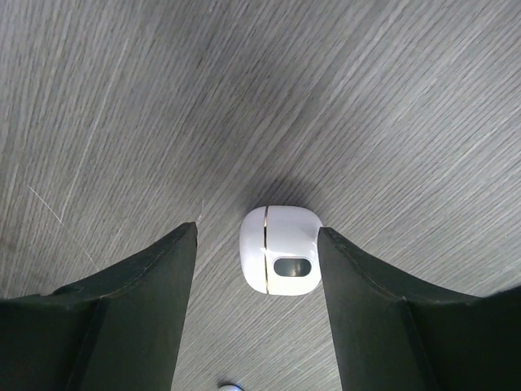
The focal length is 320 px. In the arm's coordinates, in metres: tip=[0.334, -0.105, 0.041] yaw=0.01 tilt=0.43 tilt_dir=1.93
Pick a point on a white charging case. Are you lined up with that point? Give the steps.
White charging case: at (279, 235)
Going straight down, the gripper lands at: (258, 224)
Gap right in the image ≈ 0.011 m
Gap up in the image ≈ -0.003 m
Image right, in the arm's axes = (cos(yaw), sin(yaw)) = (cos(0.01), sin(0.01)) = (1.000, 0.010)
Image up, in the arm's axes = (-sin(yaw), cos(yaw)) = (-0.010, 1.000)
Move = gap right * image right + gap up * image up = 0.011 * (1.000, 0.010) + (-0.003) * (-0.010, 1.000) = (0.011, -0.003) m
New position = tip + move = (0.334, -0.105) + (0.011, -0.003) = (0.345, -0.108) m
Distance to move = sqrt(0.011^2 + (-0.003)^2) = 0.011 m
Lined up (within 0.02 m)? 0.011 < 0.02, so yes
